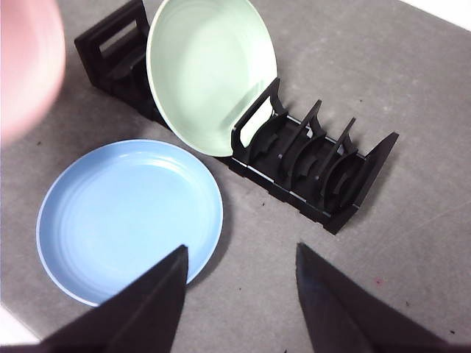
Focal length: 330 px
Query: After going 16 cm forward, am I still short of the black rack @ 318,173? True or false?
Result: true
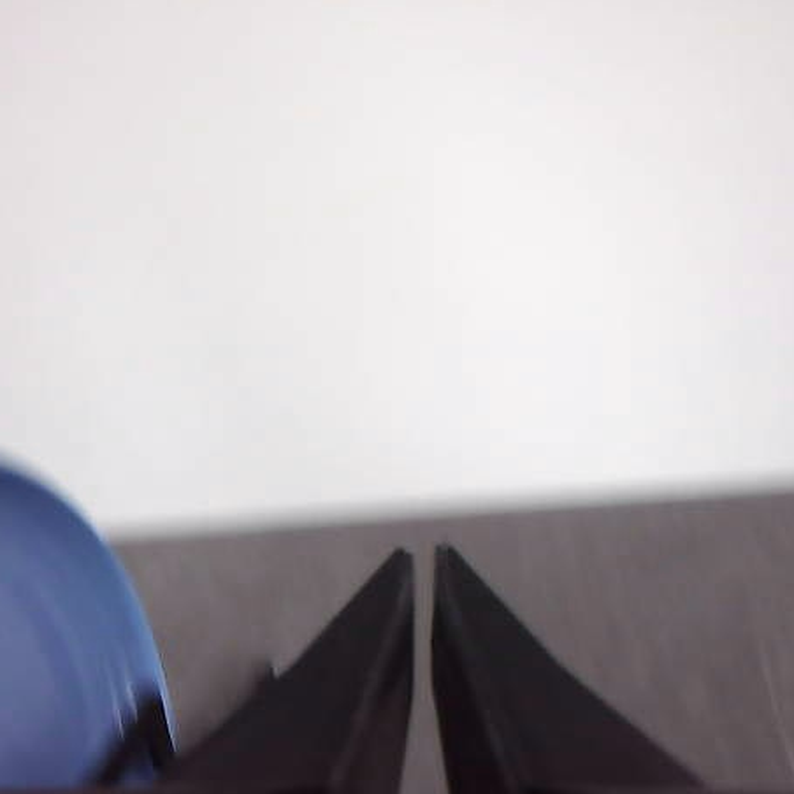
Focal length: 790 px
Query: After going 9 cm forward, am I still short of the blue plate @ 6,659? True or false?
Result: true
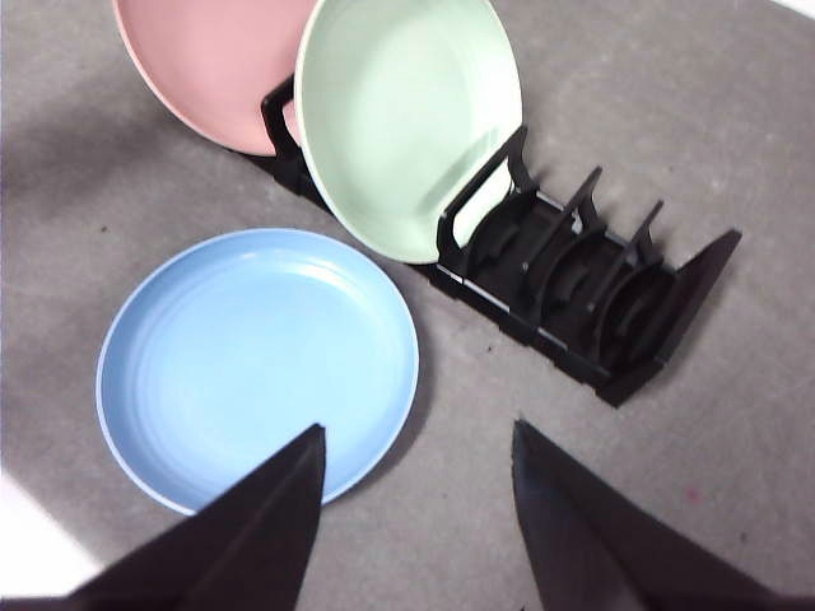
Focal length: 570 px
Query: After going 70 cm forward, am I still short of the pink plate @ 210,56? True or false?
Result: false
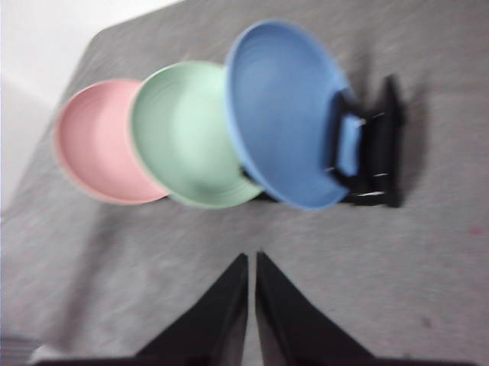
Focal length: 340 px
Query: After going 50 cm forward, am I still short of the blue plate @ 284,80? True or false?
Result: false
